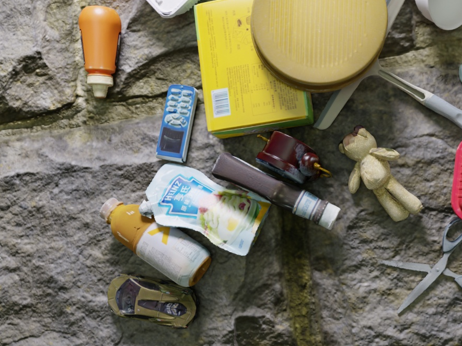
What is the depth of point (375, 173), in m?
0.678
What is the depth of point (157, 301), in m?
0.733
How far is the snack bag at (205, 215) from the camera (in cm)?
74.0
